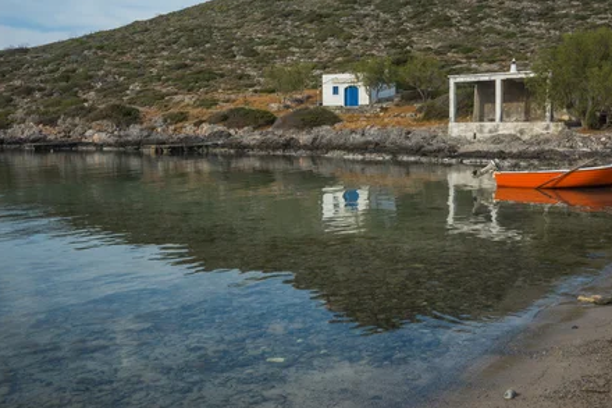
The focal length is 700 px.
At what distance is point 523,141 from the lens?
4287cm

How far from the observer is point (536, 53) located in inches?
2657

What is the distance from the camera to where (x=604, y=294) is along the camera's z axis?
1164cm

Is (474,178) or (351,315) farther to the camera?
(474,178)

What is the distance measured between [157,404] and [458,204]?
18456 millimetres

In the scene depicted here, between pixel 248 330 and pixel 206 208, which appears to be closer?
pixel 248 330

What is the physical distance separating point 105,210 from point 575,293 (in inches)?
689

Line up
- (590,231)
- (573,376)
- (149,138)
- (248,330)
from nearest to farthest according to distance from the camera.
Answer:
(573,376) < (248,330) < (590,231) < (149,138)

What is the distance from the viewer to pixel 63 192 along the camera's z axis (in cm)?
3067

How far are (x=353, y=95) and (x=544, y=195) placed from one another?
37679mm

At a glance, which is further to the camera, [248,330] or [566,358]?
[248,330]

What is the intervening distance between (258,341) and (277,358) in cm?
81

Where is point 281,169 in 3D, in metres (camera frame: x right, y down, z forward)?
(-1.40, -2.01, 40.60)

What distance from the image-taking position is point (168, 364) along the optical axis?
9.42 m

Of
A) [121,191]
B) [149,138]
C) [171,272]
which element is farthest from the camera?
[149,138]

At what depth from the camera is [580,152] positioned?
128 ft

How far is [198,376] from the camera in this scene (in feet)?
29.3

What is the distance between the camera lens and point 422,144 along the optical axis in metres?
46.0

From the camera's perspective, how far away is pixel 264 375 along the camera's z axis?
8.86 m

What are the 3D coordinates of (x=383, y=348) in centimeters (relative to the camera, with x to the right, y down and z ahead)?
(106, 198, 966)

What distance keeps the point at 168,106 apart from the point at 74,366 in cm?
6317

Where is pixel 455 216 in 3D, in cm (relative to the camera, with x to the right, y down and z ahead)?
(471, 39, 2207)

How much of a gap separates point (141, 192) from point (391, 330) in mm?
21495
